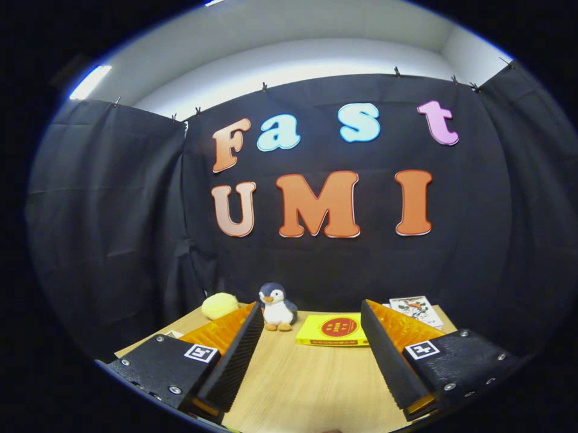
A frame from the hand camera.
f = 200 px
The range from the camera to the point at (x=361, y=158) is 77.5 cm.
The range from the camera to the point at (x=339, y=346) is 49.1 cm.
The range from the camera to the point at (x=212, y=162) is 110.9 cm.
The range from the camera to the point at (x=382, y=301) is 71.2 cm.
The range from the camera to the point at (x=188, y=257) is 115.3 cm.
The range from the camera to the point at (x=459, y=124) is 58.4 cm.
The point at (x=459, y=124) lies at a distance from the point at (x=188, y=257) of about 179.3 cm.
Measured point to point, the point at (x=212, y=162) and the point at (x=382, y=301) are 124.6 cm apart.
